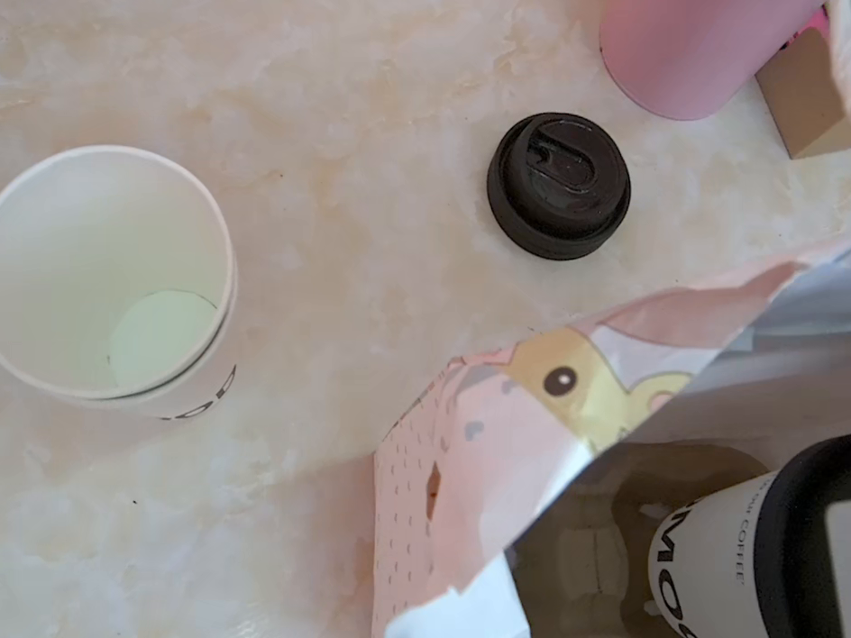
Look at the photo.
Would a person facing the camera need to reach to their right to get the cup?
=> yes
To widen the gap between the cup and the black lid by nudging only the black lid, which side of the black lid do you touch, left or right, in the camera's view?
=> left
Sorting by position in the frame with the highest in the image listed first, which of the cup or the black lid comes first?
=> the black lid
